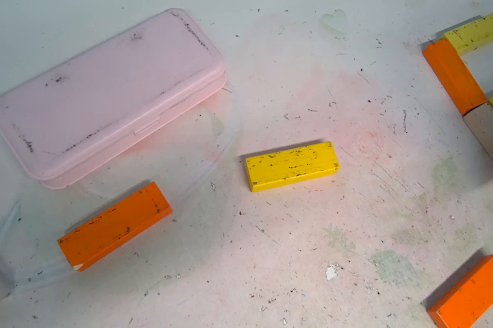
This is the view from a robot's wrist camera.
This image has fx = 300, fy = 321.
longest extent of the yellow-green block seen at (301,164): 8.8cm.
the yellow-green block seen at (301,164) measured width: 3.1cm.
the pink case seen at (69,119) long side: 19.3cm.
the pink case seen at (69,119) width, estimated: 9.2cm.
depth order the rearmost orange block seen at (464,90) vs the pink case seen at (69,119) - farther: The rearmost orange block.
